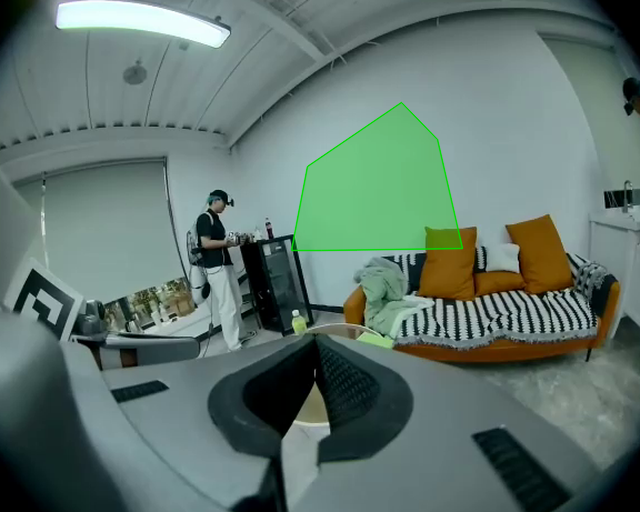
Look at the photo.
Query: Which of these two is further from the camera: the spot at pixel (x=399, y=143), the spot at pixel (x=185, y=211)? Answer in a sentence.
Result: Looking at the spot at pixel (x=399, y=143) and the spot at pixel (x=185, y=211), the one further back is the spot at pixel (x=185, y=211).
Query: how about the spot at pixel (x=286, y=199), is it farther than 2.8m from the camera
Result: no
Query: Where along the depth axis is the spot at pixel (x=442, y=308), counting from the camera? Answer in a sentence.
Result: The spot at pixel (x=442, y=308) appears at a camera distance of 0.91m.
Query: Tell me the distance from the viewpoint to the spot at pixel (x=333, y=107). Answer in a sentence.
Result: From the viewpoint of this photo, the spot at pixel (x=333, y=107) is 1.38m away.
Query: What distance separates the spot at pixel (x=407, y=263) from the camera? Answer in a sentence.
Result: The distance from the camera to the spot at pixel (x=407, y=263) is 1.32m.
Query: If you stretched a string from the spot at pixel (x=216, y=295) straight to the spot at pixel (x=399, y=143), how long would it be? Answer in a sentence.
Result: The spot at pixel (x=399, y=143) lies at a distance from the spot at pixel (x=216, y=295) of about 2.10m.
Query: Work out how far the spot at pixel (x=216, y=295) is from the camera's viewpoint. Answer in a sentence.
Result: The spot at pixel (x=216, y=295) is at a depth of 1.39m.
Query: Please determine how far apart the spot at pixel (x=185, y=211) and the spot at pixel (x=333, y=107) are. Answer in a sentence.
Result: The direct distance between the spot at pixel (x=185, y=211) and the spot at pixel (x=333, y=107) works out to 2.24m.
